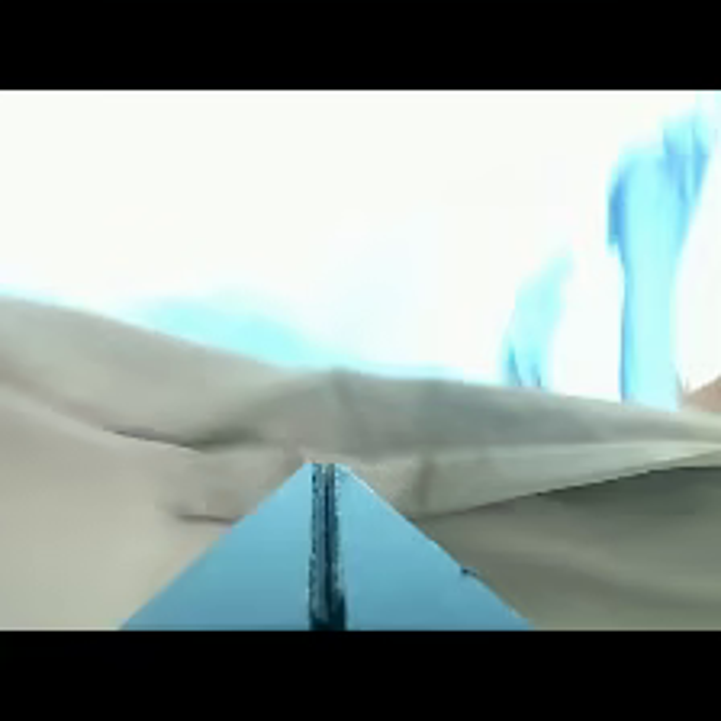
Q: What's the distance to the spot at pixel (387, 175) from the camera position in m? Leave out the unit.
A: 0.496
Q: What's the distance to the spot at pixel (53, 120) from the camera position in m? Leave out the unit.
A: 0.309
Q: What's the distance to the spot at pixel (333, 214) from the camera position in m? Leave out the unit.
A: 0.460
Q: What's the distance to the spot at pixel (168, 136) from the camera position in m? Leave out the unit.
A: 0.356
